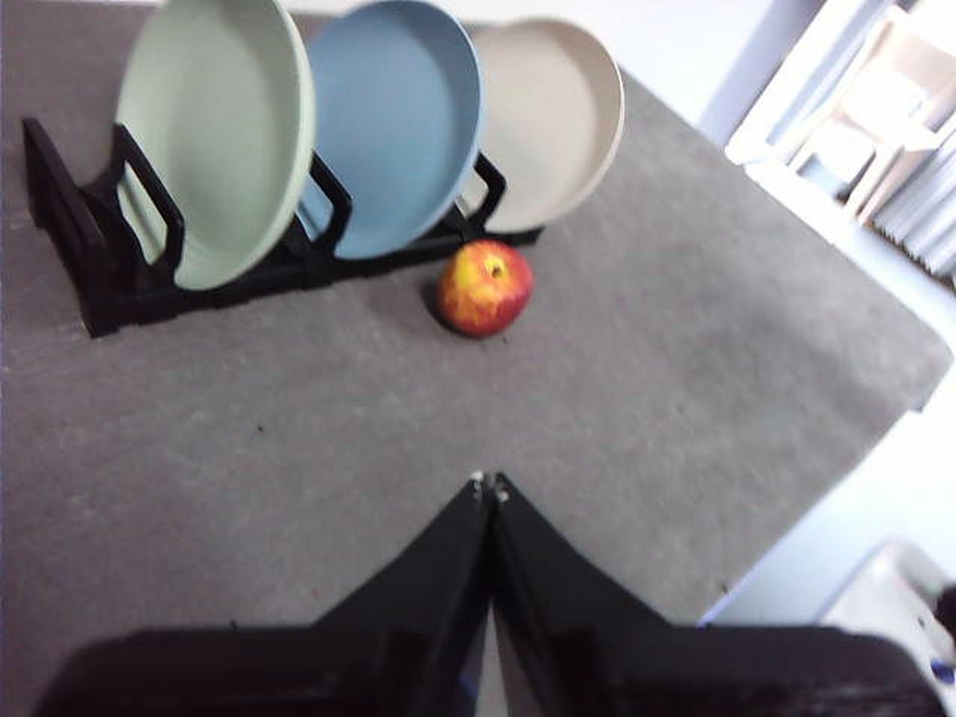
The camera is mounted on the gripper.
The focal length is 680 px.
Horizontal side of the plate seen at (217, 100) where the fingertips appear: right
To reach the apple, the plate seen at (217, 100) would have to move horizontally in the image, toward the right.
The apple is the target; the vertical direction the plate seen at (217, 100) needs to travel in the image is down.
